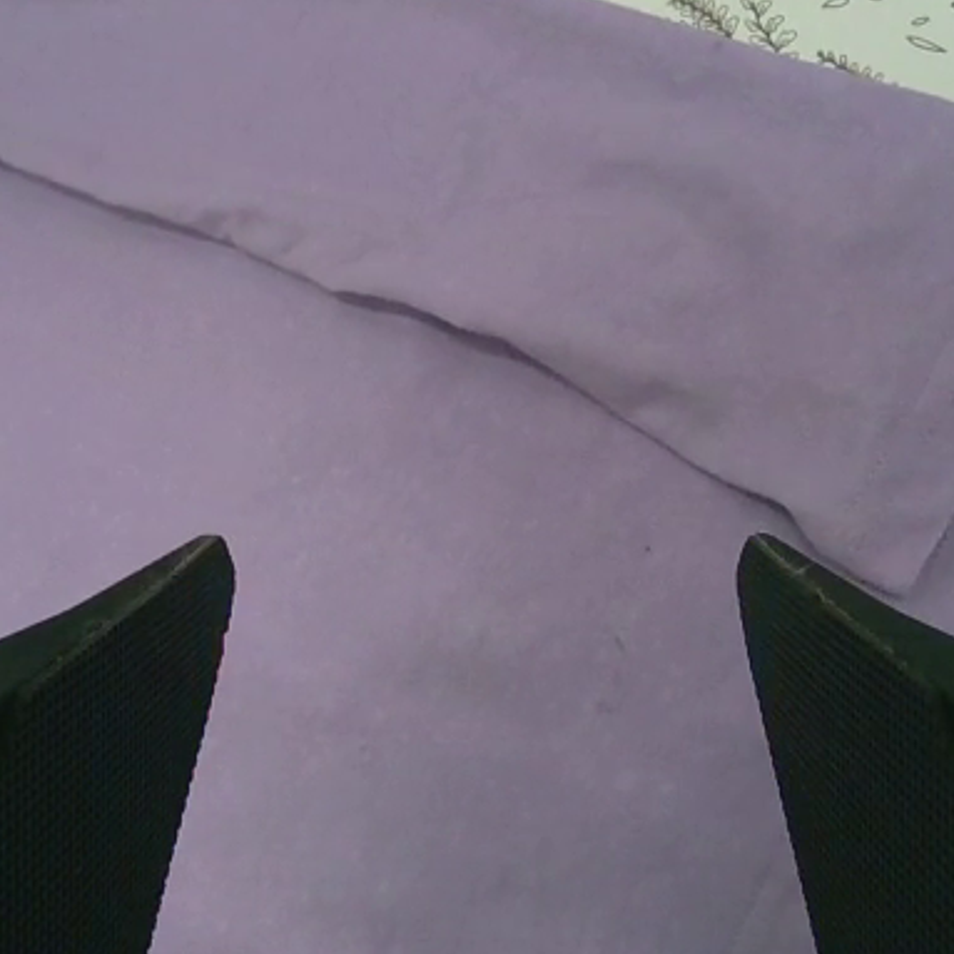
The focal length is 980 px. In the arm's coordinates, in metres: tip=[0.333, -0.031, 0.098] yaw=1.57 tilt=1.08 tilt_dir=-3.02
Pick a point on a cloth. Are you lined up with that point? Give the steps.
Cloth: pixel (643, 295)
Where the gripper would land if lowered straight down: (570, 581)
Offset right in the image ≈ 0.019 m
Offset up in the image ≈ 0.068 m
Image right, in the arm's axes = (cos(yaw), sin(yaw)) = (cos(1.57), sin(1.57)) = (0.001, 1.000)
Image up, in the arm's axes = (-sin(yaw), cos(yaw)) = (-1.000, 0.001)
Move = offset right · image right + offset up · image up = 0.019 · (0.001, 1.000) + 0.068 · (-1.000, 0.001) = (-0.068, 0.019) m
New position = tip + move = (0.333, -0.031) + (-0.068, 0.019) = (0.265, -0.012) m
Distance to move = √((-0.068)² + 0.019²) = 0.071 m
Lined up (within 0.02 m)? 0.071 ≥ 0.02, so no
